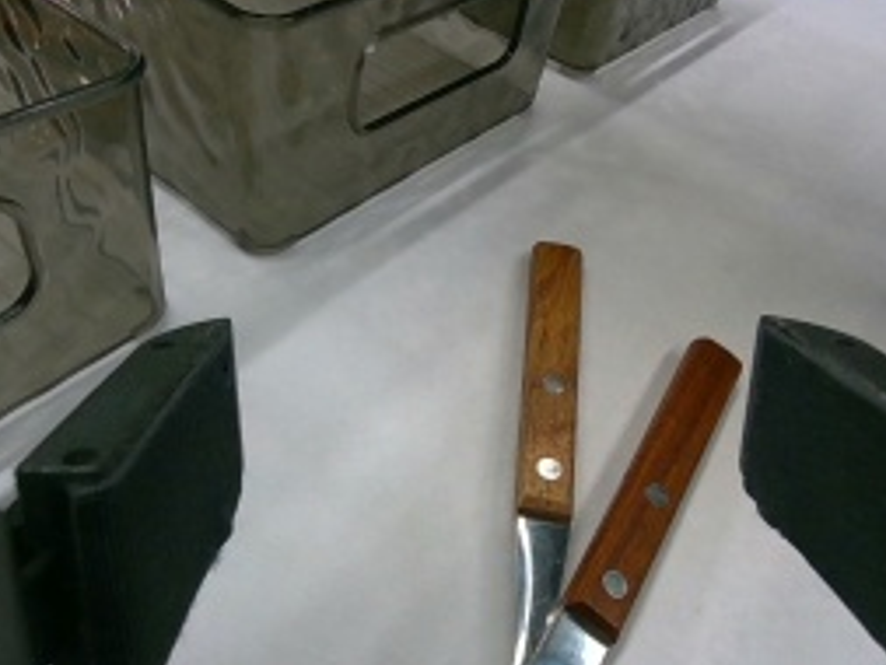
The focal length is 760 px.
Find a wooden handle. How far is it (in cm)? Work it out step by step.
Location: (628, 544)
Opposite edges: (627, 476), (681, 503)
Apparent size = sqrt((681 - 627)**2 + (503 - 476)**2) = 60 px
True size ~ 1.4 cm
Depth = focal length * true size / apparent size = 760 * 1.4 / 60 = 17.7 cm
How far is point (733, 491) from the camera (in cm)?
19.9
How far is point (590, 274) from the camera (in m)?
0.250
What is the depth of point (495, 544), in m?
0.178
